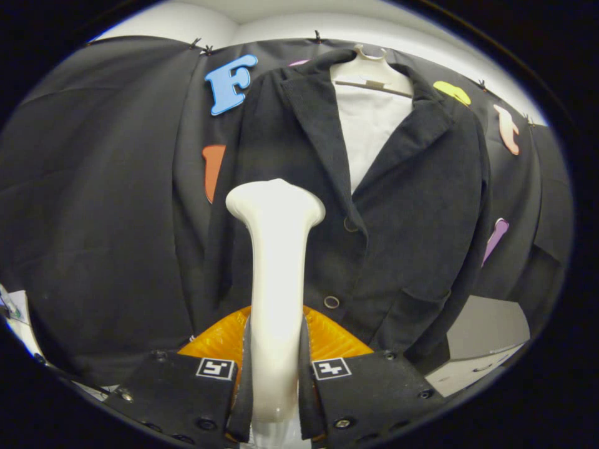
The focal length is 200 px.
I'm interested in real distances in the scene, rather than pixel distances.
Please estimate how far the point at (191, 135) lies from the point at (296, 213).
That's roughly 82.3 cm.
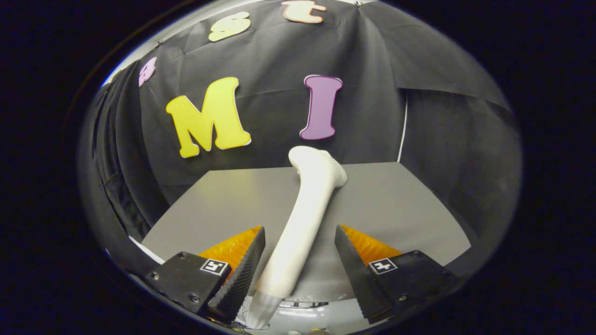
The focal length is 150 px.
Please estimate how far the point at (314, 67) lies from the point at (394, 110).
That's roughly 34.4 cm.
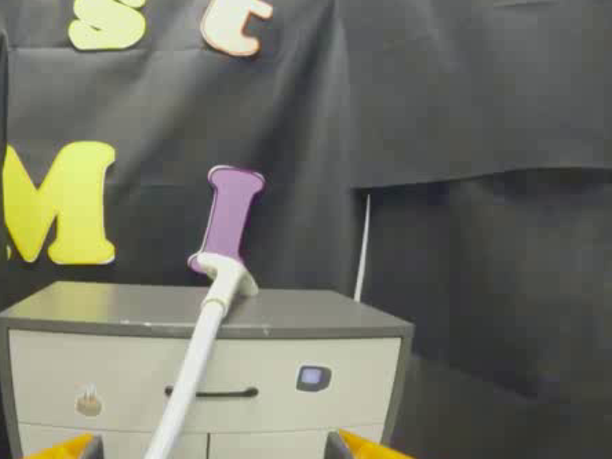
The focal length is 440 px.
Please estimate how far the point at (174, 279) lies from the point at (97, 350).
That's roughly 57.6 cm.
